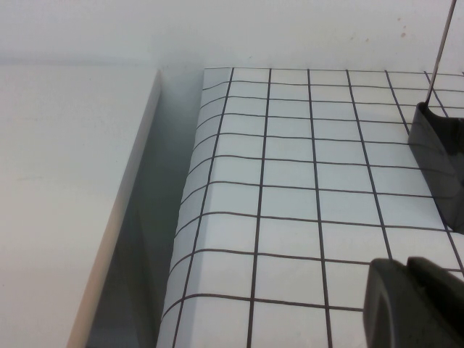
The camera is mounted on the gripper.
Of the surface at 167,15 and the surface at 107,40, the surface at 167,15 is higher.
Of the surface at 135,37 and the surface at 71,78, the surface at 135,37 is higher.
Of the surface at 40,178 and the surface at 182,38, the surface at 182,38 is higher.
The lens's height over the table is 246 millimeters.
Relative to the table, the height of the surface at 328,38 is 39 millimeters.
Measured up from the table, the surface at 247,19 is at 62 millimeters.
